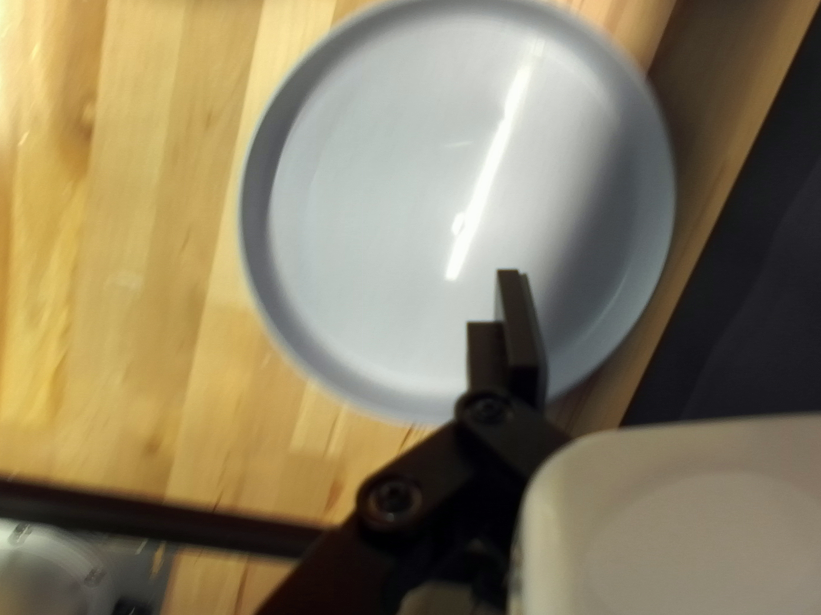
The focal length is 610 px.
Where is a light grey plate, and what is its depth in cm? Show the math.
Pixel: (461, 156)
Edges: (240, 211), (673, 211)
Apparent size = 673 − 240 = 433 px
Real size ≈ 24.3 cm
Distance from the camera = focal length × real size / apparent size = 610 × 24.3 / 433 = 34.2 cm
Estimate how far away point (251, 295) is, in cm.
35.5
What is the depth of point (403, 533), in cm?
8.9
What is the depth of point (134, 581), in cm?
41.8
